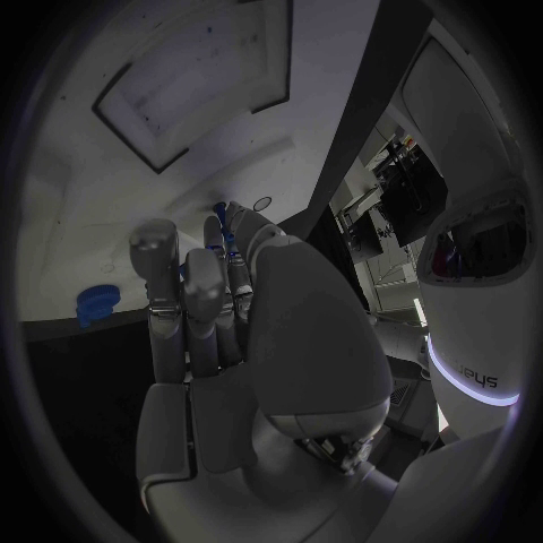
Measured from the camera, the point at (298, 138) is 0.102 meters away.
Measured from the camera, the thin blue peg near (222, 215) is 0.124 meters away.
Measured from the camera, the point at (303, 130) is 0.096 meters away.
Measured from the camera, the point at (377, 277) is 3.387 meters away.
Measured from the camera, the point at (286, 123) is 0.085 meters away.
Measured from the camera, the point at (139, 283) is 0.162 meters away.
